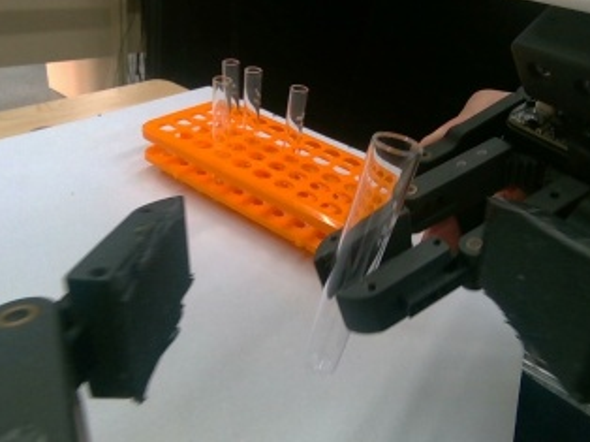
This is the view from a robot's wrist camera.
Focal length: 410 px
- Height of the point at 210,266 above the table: 0 cm
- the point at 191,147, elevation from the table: 5 cm
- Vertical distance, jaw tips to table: 16 cm
